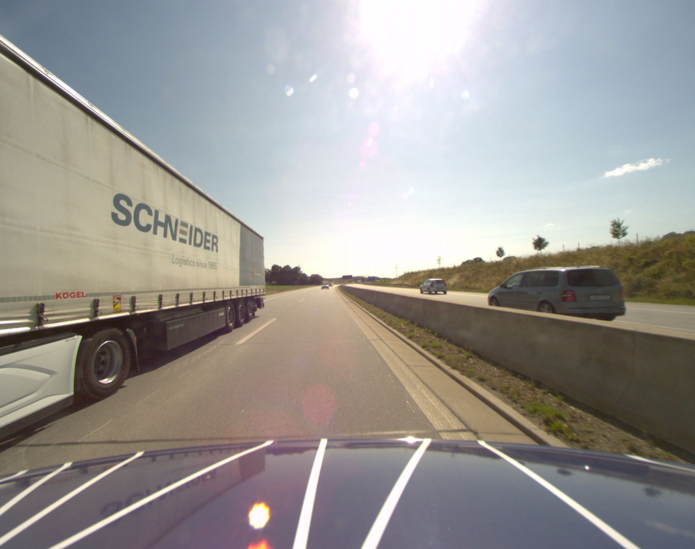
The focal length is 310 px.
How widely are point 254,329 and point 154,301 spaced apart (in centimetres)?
600

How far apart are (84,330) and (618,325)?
31.8ft

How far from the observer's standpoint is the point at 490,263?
44856 mm

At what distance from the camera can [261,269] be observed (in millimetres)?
14307

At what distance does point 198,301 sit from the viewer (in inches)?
281

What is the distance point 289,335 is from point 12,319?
7.14 m

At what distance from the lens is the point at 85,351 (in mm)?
3646

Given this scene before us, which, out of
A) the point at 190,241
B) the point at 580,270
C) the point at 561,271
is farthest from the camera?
the point at 561,271

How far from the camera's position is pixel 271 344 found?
8181 mm

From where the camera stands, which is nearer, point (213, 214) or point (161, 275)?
point (161, 275)

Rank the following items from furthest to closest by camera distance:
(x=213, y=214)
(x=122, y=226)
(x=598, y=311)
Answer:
(x=213, y=214), (x=598, y=311), (x=122, y=226)

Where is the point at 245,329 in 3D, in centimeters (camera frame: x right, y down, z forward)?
(-392, 206, 1113)

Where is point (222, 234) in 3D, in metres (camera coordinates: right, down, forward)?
(-3.90, -1.21, 9.15)

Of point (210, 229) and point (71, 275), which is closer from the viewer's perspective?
point (71, 275)

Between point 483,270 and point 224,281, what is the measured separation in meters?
41.8

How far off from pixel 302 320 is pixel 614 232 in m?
34.3

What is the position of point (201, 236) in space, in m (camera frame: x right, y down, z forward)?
(-3.78, -0.95, 7.58)

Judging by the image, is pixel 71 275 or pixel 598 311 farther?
pixel 598 311

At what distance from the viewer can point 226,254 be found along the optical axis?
9.48 metres

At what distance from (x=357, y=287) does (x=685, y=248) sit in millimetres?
23634

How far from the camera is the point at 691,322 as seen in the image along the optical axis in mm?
5695

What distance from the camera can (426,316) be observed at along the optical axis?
30.8 ft

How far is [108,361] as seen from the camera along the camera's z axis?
4345mm
